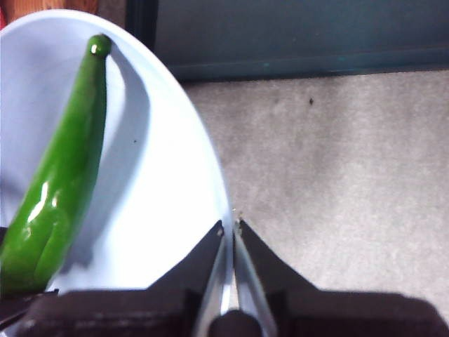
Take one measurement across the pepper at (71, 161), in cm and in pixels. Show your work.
Physical size ≈ 11.3 cm
Edge pixels: (15, 293), (105, 83)
Size in pixels = √((105 − 15)² + (293 − 83)²) = 228 px
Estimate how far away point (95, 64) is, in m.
0.14
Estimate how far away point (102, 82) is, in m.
0.15
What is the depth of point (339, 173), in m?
0.20
